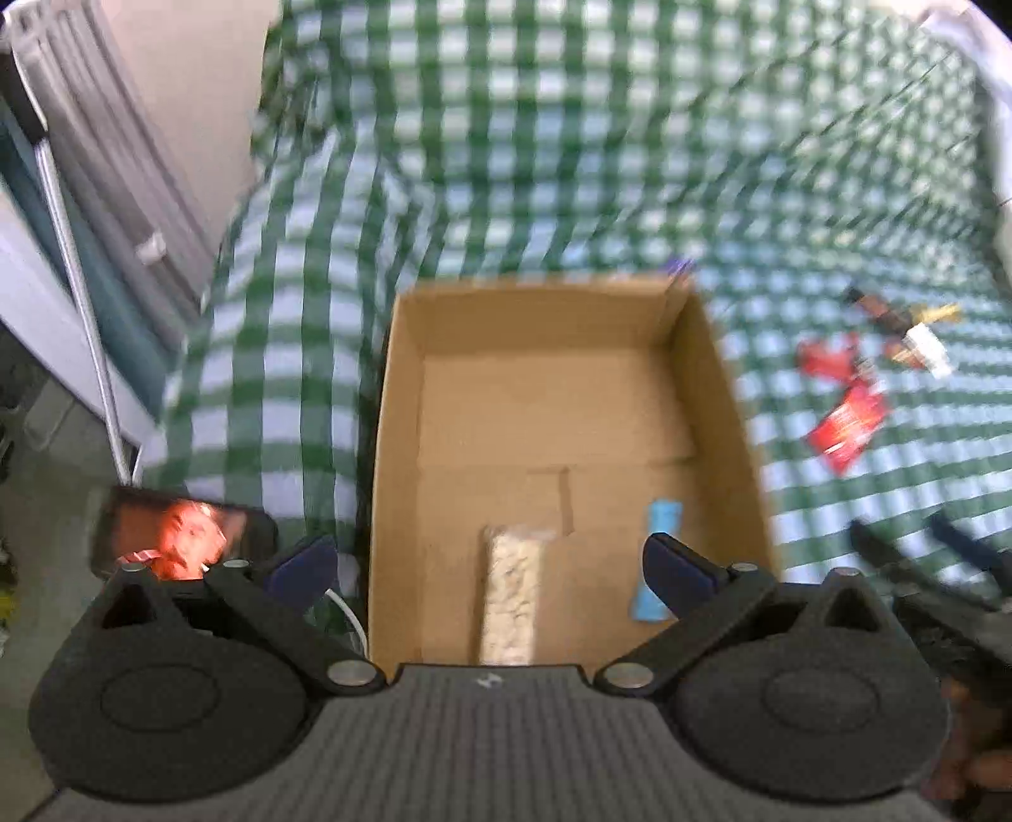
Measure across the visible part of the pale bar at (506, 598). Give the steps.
Physical size: about 4.3 cm
Edge pixels: (483, 596), (539, 601)
Size in the image = sqrt((539 - 483)^2 + (601 - 596)^2) = 56 px
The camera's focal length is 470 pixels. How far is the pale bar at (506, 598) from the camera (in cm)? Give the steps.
Depth = focal length * physical size / size in the image = 470 * 4.3 / 56 = 36.1 cm
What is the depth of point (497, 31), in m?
0.424
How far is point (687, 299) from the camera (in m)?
0.405
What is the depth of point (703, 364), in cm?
39.1
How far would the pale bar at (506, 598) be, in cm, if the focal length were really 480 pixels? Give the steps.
Depth = focal length * physical size / size in the image = 480 * 4.3 / 56 = 36.9 cm
